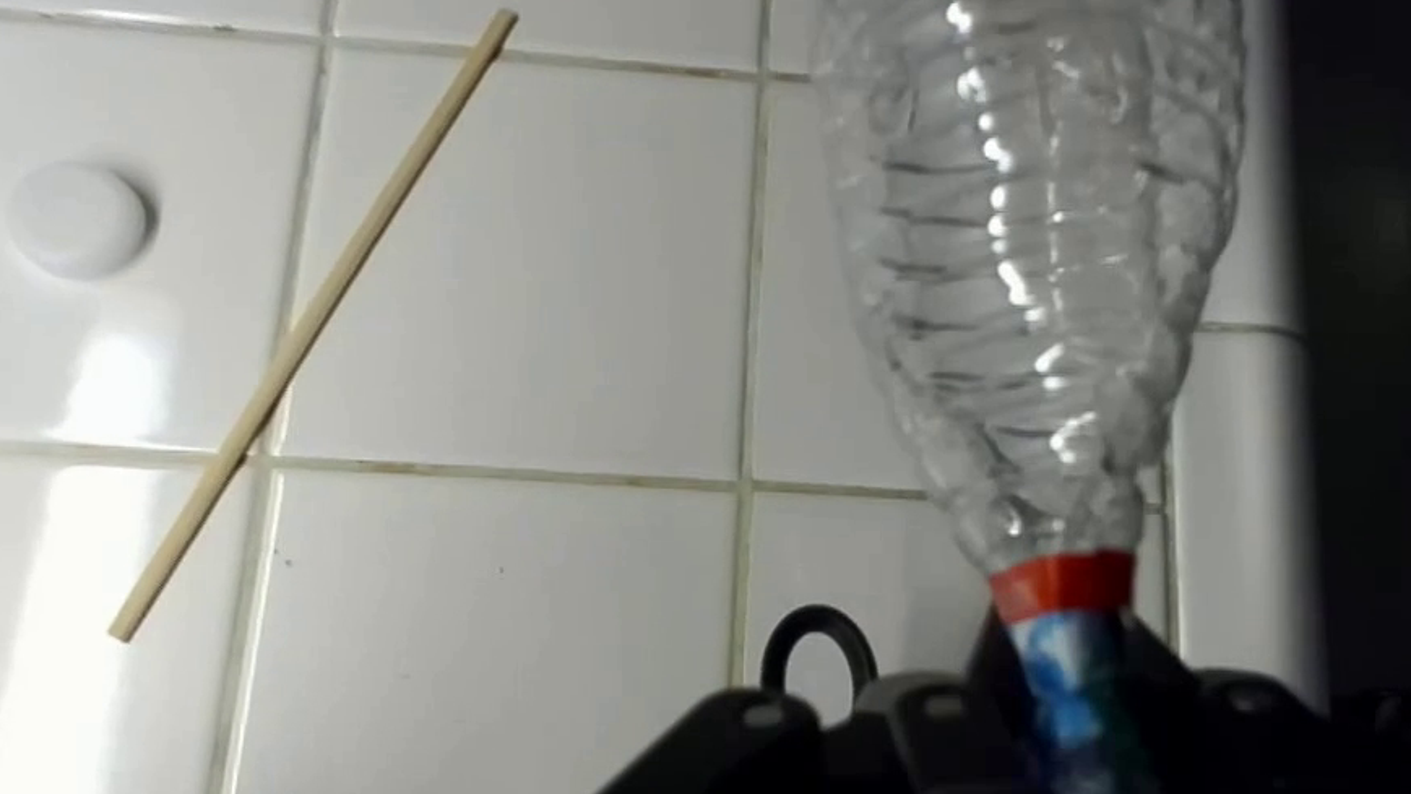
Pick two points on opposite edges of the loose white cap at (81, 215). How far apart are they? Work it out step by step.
Actual span ≈ 3.0 cm
Edge pixels: (78, 281), (84, 164)
Span in pixels = √((84 - 78)² + (281 - 164)²) = 117 px
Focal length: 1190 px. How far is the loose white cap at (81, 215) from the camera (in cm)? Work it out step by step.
Distance = focal length · actual span / span in pixels = 1190 · 3.0 / 117 = 30.5 cm
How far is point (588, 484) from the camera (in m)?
0.290
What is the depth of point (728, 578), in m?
0.286
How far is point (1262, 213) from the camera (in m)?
0.322
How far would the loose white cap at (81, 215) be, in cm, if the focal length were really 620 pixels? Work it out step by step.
Distance = focal length · actual span / span in pixels = 620 · 3.0 / 117 = 15.9 cm
